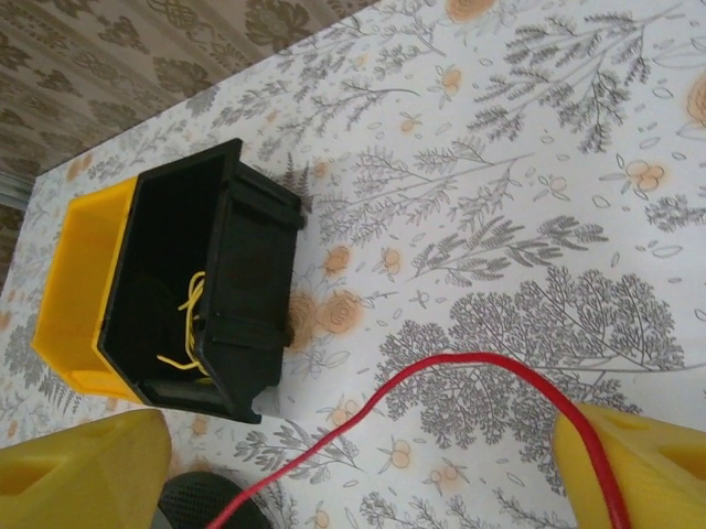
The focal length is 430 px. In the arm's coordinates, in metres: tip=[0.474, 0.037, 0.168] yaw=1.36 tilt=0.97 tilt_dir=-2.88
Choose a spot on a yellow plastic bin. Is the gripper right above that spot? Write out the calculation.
Yellow plastic bin: pixel (77, 292)
Spot straight below the gripper: (528, 430)
Offset right in the image: about -0.376 m
Offset up in the image: about 0.129 m
Image right, in the arm's axes = (cos(yaw), sin(yaw)) = (cos(1.36), sin(1.36)) = (0.209, 0.978)
Image up, in the arm's axes = (-sin(yaw), cos(yaw)) = (-0.978, 0.209)
Move = offset right * image right + offset up * image up = -0.376 * (0.209, 0.978) + 0.129 * (-0.978, 0.209) = (-0.205, -0.341) m
Goal = tip + move = (0.474, 0.037) + (-0.205, -0.341) = (0.269, -0.304) m
Distance to move = sqrt((-0.205)^2 + (-0.341)^2) = 0.398 m
Lined up (within 0.02 m)? 0.398 >= 0.02, so no
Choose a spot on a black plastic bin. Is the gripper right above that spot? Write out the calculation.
Black plastic bin: pixel (234, 243)
Spot straight below the gripper: (528, 430)
Offset right in the image: about -0.147 m
Offset up in the image: about 0.116 m
Image right, in the arm's axes = (cos(yaw), sin(yaw)) = (cos(1.36), sin(1.36)) = (0.209, 0.978)
Image up, in the arm's axes = (-sin(yaw), cos(yaw)) = (-0.978, 0.209)
Move = offset right * image right + offset up * image up = -0.147 * (0.209, 0.978) + 0.116 * (-0.978, 0.209) = (-0.144, -0.120) m
Goal = tip + move = (0.474, 0.037) + (-0.144, -0.120) = (0.330, -0.083) m
Distance to move = sqrt((-0.144)^2 + (-0.120)^2) = 0.187 m
Lined up (within 0.02 m)? 0.187 >= 0.02, so no
